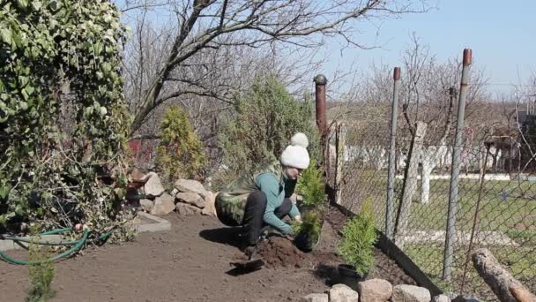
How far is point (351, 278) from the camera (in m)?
4.26
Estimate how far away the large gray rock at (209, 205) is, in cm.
732.4
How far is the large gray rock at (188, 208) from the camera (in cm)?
724.6
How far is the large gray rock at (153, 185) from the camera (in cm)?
713.7
